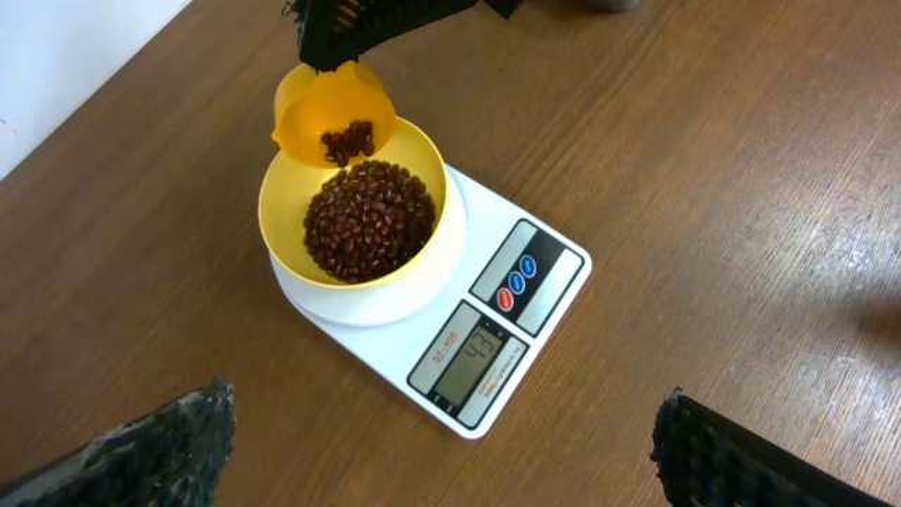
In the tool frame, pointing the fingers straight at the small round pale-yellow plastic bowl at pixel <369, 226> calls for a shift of 0.055 metres to the left and 0.046 metres down.
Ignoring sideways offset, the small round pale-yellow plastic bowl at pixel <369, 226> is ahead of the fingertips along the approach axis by 0.215 metres.
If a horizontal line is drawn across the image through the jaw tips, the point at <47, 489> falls below it.
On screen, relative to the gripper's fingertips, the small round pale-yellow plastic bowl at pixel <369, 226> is higher.
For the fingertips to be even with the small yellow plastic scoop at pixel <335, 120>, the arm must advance 0.179 metres.
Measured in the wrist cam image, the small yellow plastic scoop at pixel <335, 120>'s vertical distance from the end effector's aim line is 0.030 metres up.
